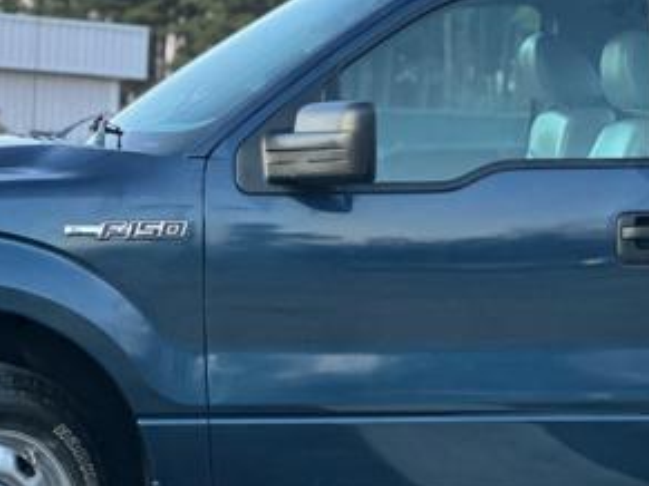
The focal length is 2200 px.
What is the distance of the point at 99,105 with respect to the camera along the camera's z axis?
5034cm

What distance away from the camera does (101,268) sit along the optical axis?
5726 mm

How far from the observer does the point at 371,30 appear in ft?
19.5

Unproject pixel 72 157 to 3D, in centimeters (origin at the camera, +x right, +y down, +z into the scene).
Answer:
(-67, -23, 587)

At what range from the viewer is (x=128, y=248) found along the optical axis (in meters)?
5.72

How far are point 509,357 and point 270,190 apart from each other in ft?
2.52

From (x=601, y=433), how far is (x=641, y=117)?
87cm

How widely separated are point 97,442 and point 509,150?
138 centimetres

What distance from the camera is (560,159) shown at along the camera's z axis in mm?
5907

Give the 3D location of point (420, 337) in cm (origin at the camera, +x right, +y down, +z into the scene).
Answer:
(25, 25, 579)

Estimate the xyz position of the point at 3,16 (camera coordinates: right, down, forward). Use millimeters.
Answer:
(-6875, -4846, 46826)

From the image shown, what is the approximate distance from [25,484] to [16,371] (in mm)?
304

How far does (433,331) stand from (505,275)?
0.78ft

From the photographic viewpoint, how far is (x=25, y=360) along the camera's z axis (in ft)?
19.8

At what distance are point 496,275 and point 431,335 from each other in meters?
0.23

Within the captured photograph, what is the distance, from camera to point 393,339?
5789 millimetres

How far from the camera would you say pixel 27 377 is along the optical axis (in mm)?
5866

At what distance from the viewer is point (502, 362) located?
19.1 ft
